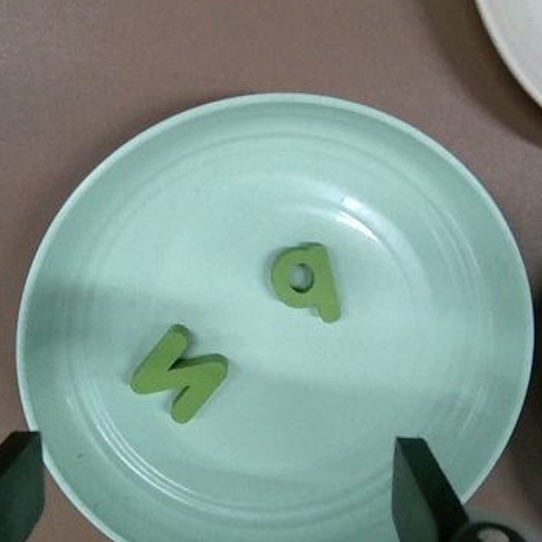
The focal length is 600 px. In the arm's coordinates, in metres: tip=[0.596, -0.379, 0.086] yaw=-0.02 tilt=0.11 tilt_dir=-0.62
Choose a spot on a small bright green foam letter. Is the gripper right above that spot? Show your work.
Small bright green foam letter: pixel (164, 370)
Spot straight below the gripper: (214, 366)
Gap right in the picture ≈ -0.020 m
Gap up in the picture ≈ -0.001 m
Picture right, in the arm's axes = (cos(yaw), sin(yaw)) = (cos(-0.02), sin(-0.02)) = (1.000, -0.020)
Picture up, in the arm's axes = (-sin(yaw), cos(yaw)) = (0.020, 1.000)
Move = gap right × picture right + gap up × picture up = -0.020 × (1.000, -0.020) + (-0.001) × (0.020, 1.000) = (-0.020, -0.001) m
New position = tip + move = (0.596, -0.379) + (-0.020, -0.001) = (0.576, -0.380) m
Length of the move = √((-0.020)² + (-0.001)²) = 0.02002 m
Lined up (within 0.02 m)? 0.02002 ≥ 0.02, so no
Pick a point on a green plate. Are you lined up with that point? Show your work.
Green plate: pixel (257, 494)
Spot straight below the gripper: (214, 366)
Gap right in the picture ≈ 0.017 m
Gap up in the picture ≈ -0.062 m
Picture right, in the arm's axes = (cos(yaw), sin(yaw)) = (cos(-0.02), sin(-0.02)) = (1.000, -0.020)
Picture up, in the arm's axes = (-sin(yaw), cos(yaw)) = (0.020, 1.000)
Move = gap right × picture right + gap up × picture up = 0.017 × (1.000, -0.020) + (-0.062) × (0.020, 1.000) = (0.016, -0.062) m
New position = tip + move = (0.596, -0.379) + (0.016, -0.062) = (0.612, -0.441) m
Length of the move = √(0.016² + (-0.062)²) = 0.064 m
Lined up (within 0.02 m)? 0.064 ≥ 0.02, so no
